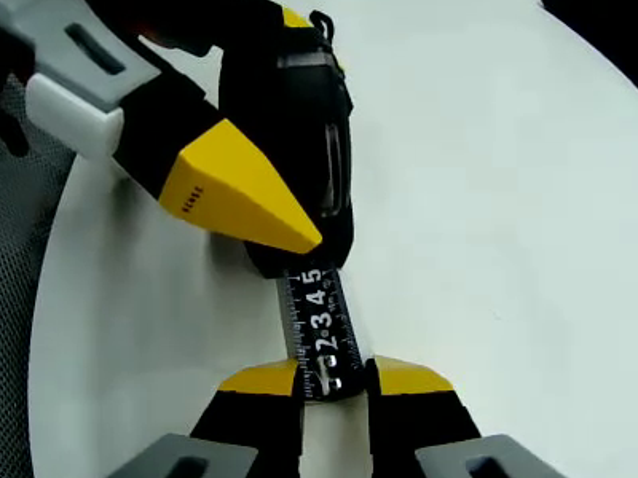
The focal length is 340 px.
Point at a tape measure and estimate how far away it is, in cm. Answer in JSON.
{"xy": [324, 344], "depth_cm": 11.8}
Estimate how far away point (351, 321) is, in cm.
13.5
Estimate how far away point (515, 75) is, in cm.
24.2
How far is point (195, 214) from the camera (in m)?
0.097
